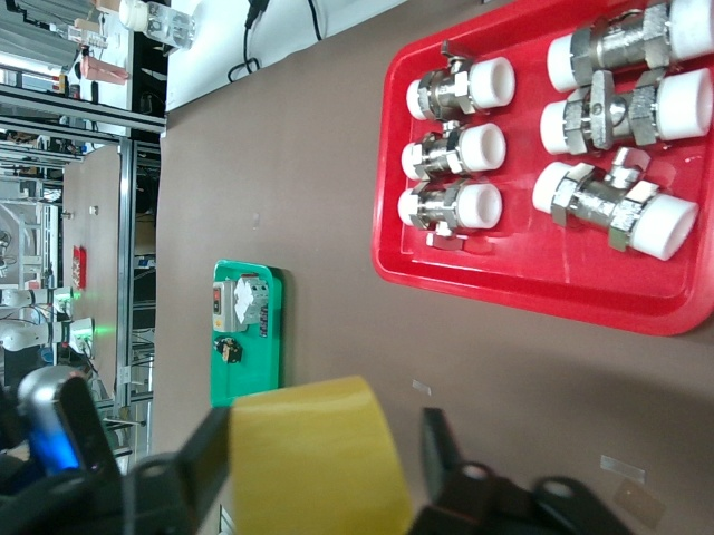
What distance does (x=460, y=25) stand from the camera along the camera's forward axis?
0.415m

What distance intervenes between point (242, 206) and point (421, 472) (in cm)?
60.1

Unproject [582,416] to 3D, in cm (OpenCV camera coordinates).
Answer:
(18.4, 12.2, 35.4)

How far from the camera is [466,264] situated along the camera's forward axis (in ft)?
1.449

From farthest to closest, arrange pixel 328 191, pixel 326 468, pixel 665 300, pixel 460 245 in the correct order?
pixel 328 191 > pixel 460 245 > pixel 665 300 > pixel 326 468

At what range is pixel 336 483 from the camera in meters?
0.124

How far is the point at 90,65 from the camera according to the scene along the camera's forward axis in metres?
1.824

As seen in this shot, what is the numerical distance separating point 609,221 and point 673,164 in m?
0.063

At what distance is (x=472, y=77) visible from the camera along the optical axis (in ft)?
1.262

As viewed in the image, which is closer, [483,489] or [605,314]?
[483,489]

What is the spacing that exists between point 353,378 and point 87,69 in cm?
221.5

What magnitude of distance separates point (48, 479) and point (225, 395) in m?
0.853

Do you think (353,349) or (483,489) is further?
(353,349)

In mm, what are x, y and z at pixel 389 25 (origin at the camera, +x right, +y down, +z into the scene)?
(37, -304, 533)

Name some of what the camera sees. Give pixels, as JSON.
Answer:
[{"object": "yellow band", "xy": [318, 458]}]

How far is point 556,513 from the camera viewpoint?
9.5 cm

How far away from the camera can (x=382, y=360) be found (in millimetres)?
545

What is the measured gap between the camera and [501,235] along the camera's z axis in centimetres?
41.0
